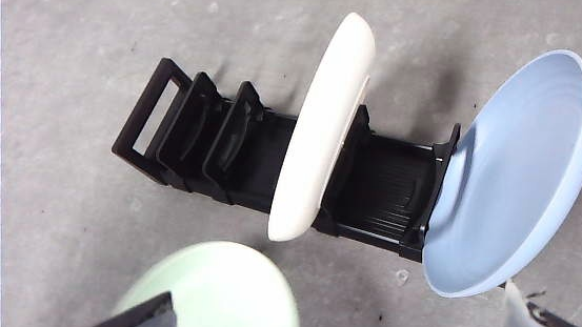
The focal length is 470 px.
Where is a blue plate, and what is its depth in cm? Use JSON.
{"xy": [516, 176], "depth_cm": 36.9}
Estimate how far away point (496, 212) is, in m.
0.378
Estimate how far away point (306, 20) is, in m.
0.585
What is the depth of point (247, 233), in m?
0.501
